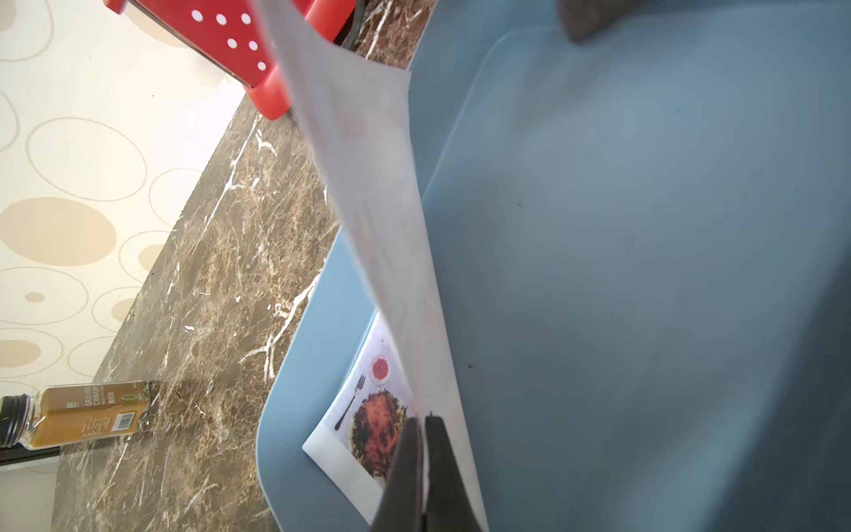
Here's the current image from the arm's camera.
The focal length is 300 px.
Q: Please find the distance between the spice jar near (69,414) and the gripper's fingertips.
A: Around 41.1 centimeters
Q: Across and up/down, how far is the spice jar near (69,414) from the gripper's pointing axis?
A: Left 34.9 centimeters, then down 16.8 centimeters
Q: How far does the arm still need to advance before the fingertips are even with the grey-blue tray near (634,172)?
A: Around 6.0 centimeters
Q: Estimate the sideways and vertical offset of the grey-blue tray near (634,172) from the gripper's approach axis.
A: Right 8.5 centimeters, then up 6.5 centimeters
